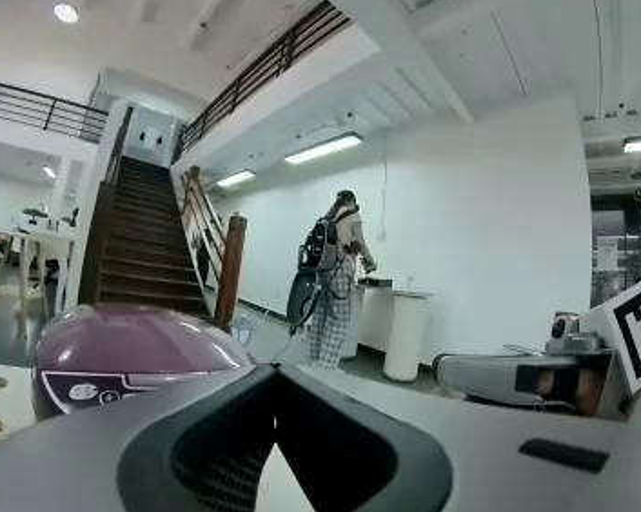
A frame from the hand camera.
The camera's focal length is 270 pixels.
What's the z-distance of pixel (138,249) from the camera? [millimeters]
3039 mm

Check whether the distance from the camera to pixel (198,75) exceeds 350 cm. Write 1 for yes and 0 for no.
1

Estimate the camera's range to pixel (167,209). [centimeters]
422.3 cm

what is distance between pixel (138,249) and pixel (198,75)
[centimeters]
558.2 cm

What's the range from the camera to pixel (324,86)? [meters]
2.118 m

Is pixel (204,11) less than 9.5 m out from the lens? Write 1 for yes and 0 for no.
1

